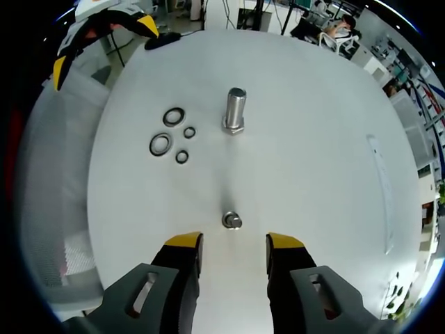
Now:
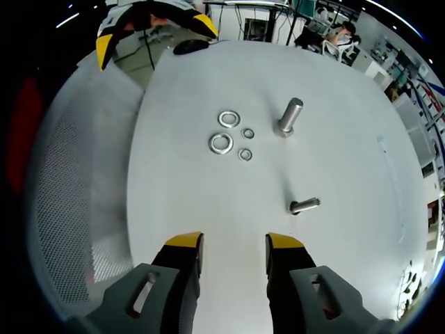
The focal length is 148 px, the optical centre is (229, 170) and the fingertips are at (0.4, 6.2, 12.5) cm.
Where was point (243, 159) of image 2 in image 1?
[178, 162]
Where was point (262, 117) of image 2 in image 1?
[211, 113]
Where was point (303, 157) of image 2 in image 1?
[254, 159]
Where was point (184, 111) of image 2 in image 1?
[136, 112]
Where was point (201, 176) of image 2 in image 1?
[139, 179]
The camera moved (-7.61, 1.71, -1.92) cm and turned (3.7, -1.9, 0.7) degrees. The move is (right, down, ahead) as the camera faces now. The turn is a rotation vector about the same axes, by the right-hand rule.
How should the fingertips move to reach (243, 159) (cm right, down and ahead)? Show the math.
In image 1: (178, 162)
Lens distortion: small
Without the rotation = (178, 162) rotated by (-3.7, 1.9, -0.7) degrees = (183, 172)
Parallax in x = 183 - 243 = -60 px
Pixels from centre = 183 - 229 = -46 px
Depth = (focal length * move right - pixels from centre * move ahead) / parallax = (148 * (-7.61) - (-46) * (-1.92)) / (-60) = (-1126.28 - 88.32) / (-60) = -1214.6 / (-60) = 20.2 cm
Right of the camera = (x - centre x) * depth / focal length = (243 - 229) * 20.2 / 148 = 1.9 cm
Down from the camera = (y - centre y) * depth / focal length = (159 - 170) * 20.2 / 148 = -1.5 cm
Offset = (right, down, depth) - fingertips = (1.9, -1.5, 20.2) - (0.4, 6.2, 12.5) = (1.5, -7.7, 7.7) cm
Would closing now pinch that exact spot? no
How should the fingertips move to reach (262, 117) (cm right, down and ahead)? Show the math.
In image 1: (211, 113)
Lens distortion: too large to triangulate
Depth by eye ≈ 23.1 cm
Right of the camera ≈ 5.6 cm
Down from the camera ≈ -8.8 cm
Offset = (right, down, depth) - fingertips = (5.6, -8.8, 23.1) - (0.4, 6.2, 12.5) = (5.2, -15.0, 10.6) cm
Would closing now pinch that exact spot? no
